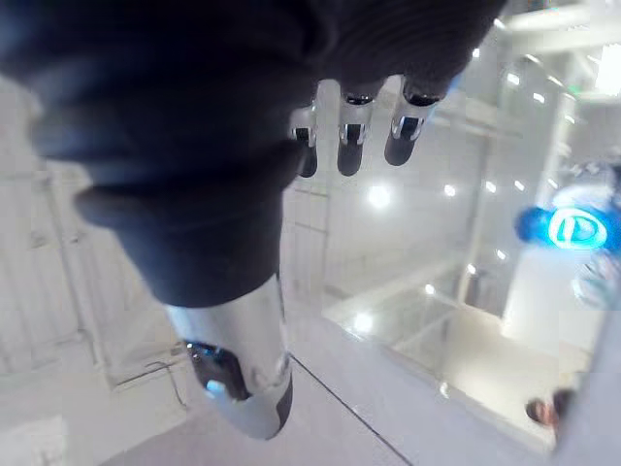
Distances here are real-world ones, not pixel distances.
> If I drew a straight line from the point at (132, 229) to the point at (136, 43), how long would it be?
Roughly 3.1 cm.
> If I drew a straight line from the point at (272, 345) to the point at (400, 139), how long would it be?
Roughly 14.5 cm.
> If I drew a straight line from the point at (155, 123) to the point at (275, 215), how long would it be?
Roughly 3.1 cm.
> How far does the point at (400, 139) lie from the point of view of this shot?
17.7 cm.
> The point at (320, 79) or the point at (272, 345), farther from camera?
Looks like the point at (272, 345).
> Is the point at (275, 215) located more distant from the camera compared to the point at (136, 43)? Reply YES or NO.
YES.
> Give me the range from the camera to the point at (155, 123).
I'd estimate 4.4 cm.
